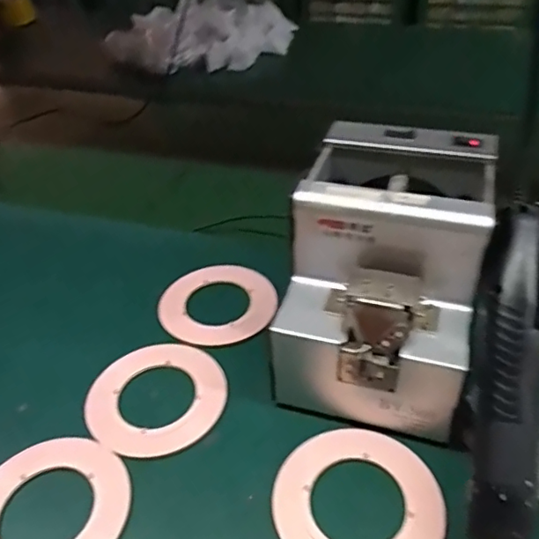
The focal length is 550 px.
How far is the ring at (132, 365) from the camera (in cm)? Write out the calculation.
Edges: (85, 400), (227, 400)
Real span ~ 10.7 cm
Apparent span = 227 - 85 = 142 px
Distance from the camera = focal length * real span / apparent span = 550 * 10.7 / 142 = 41.4 cm
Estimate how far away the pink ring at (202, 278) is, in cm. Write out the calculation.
Edges: (157, 306), (277, 305)
Real span ~ 10.8 cm
Apparent span = sqrt((277 - 157)**2 + (306 - 305)**2) = 120 px
Distance from the camera = focal length * real span / apparent span = 550 * 10.8 / 120 = 49.5 cm
